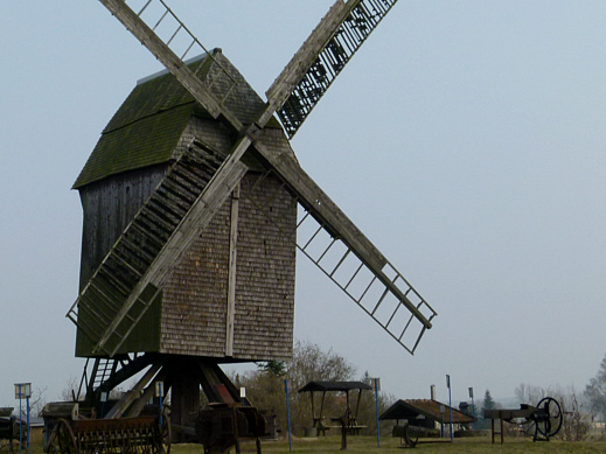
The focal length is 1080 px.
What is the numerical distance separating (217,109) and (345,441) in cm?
967

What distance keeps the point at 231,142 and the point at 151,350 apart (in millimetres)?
6224

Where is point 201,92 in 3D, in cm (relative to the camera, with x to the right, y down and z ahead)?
(-278, -367, 2947)

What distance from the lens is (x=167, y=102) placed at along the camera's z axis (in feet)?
104

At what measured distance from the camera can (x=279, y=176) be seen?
101 ft

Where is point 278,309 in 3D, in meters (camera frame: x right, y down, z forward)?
(-0.70, 2.35, 30.64)

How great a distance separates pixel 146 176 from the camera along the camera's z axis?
30.0 meters

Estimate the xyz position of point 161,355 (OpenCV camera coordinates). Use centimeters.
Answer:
(-397, 361, 3030)

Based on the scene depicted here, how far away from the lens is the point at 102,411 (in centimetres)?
3129

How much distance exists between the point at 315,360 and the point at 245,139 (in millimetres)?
37807

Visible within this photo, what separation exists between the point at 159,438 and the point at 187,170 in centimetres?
730

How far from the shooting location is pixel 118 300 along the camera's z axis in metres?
28.2

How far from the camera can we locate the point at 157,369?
99.8 feet

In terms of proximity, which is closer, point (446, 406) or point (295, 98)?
point (295, 98)

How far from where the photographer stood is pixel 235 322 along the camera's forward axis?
29.8 meters

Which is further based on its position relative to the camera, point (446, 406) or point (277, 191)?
point (446, 406)

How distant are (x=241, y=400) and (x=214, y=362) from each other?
1.37m

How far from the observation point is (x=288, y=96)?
31.5 meters

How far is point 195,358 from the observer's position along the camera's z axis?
101 feet

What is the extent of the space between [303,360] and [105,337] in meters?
38.5
